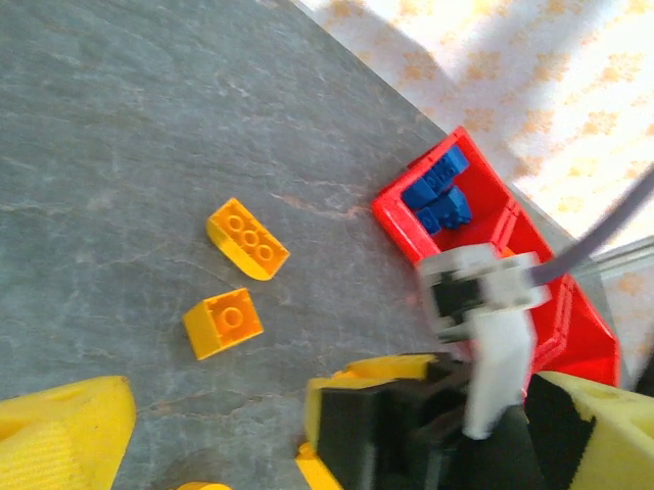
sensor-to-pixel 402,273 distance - 44.0 centimeters.
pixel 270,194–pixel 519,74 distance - 45.9 centimeters.
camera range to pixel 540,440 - 8.5 centimeters.
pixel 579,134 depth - 66.0 centimeters.
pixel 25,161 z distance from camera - 25.5 centimeters.
